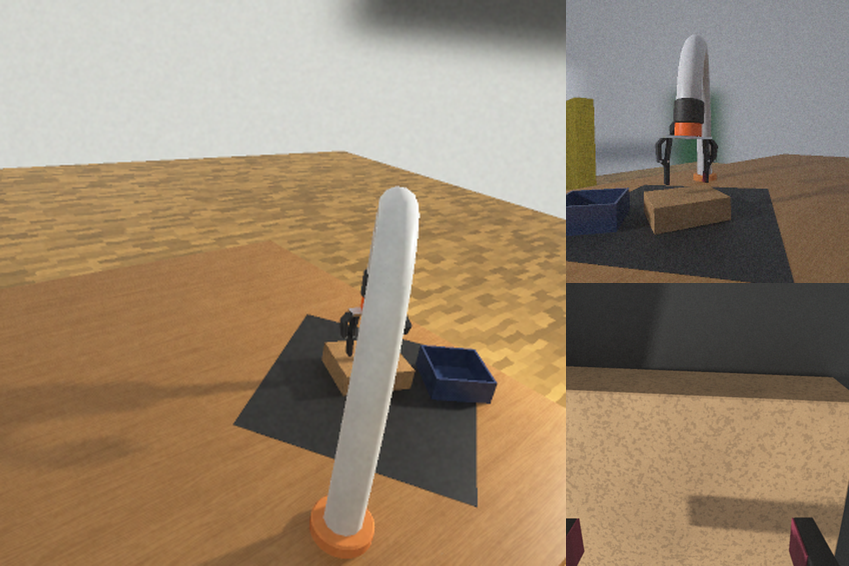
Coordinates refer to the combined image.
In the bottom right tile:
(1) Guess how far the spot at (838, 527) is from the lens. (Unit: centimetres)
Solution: around 14.8 cm
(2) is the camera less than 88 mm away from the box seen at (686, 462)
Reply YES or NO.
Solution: NO
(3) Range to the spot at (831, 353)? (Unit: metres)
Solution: around 0.167 m
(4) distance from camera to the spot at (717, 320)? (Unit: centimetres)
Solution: around 16.6 cm
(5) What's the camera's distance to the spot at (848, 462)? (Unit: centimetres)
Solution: around 13.7 cm
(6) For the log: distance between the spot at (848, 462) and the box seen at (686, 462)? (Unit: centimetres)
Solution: around 6.7 cm
